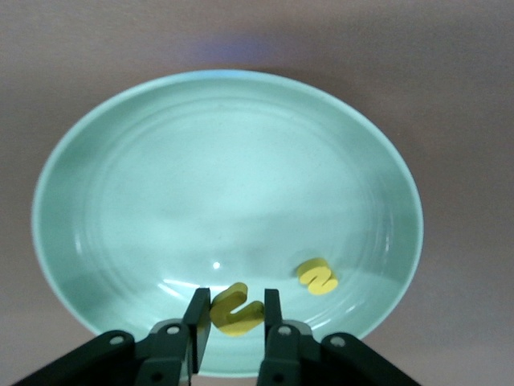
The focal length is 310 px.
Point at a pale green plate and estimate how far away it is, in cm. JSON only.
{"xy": [214, 178], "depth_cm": 16.4}
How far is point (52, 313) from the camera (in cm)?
21.6
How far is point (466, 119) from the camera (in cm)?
15.5
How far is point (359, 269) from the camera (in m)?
0.190
